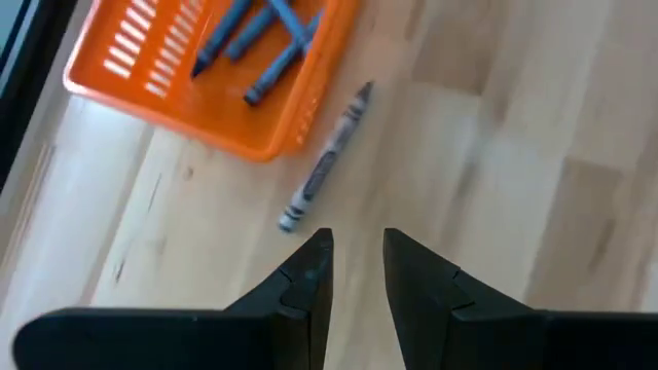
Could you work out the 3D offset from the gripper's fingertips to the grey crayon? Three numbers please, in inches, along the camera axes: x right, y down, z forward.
-0.5, -1.3, 2.6

